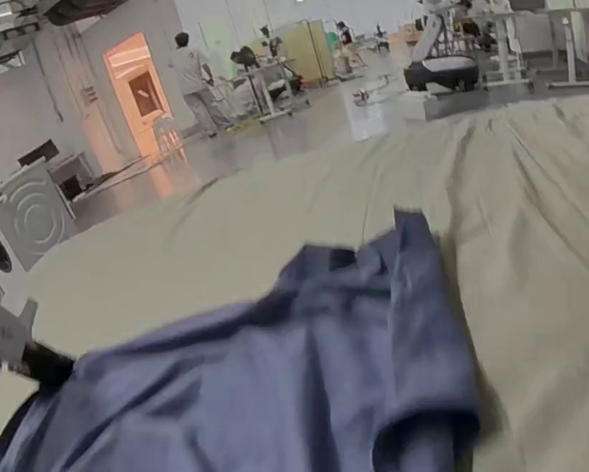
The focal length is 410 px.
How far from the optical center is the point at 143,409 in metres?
0.361

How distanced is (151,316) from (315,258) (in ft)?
0.881

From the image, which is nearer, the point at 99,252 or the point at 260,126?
the point at 99,252

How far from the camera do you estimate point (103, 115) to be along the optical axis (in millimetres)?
7659

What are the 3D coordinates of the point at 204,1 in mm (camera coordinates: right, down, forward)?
(-1924, -4377, 7020)

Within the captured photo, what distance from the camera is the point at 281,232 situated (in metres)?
0.626

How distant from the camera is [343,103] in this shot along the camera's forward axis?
201.96 inches

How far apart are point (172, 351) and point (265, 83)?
6.507 meters

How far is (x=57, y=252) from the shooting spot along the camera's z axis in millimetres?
1311

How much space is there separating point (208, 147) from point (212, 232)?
5410 mm

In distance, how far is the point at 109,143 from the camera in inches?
305.70

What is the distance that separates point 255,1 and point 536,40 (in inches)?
203.95

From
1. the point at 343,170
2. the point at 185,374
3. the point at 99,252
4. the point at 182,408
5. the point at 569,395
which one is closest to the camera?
the point at 569,395

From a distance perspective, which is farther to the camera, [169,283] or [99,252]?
[99,252]

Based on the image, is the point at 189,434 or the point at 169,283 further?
the point at 169,283

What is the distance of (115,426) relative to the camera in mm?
354

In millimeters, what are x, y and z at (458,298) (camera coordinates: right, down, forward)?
(146, 55, 342)

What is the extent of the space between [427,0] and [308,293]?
12.627 ft

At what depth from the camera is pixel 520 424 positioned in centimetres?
21.0

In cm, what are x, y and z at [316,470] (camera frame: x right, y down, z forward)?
(0.7, 14.9, 23.6)

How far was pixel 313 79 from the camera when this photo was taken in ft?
23.928

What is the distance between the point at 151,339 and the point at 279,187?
1.465 feet

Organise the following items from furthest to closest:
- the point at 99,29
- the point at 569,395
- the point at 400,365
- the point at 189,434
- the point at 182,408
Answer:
the point at 99,29 > the point at 182,408 > the point at 189,434 > the point at 400,365 > the point at 569,395
